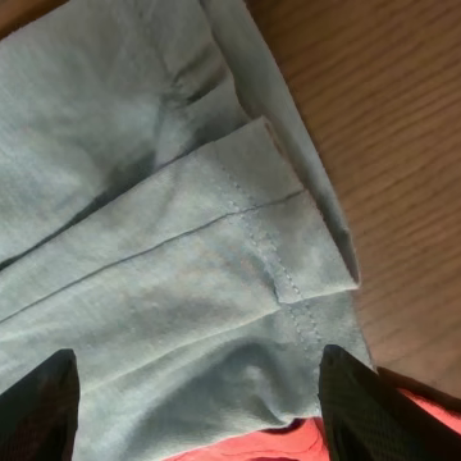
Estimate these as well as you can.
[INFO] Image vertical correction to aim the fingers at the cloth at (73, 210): Up
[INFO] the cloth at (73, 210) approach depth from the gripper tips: 5.6 cm
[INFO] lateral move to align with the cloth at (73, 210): Left 4.1 cm
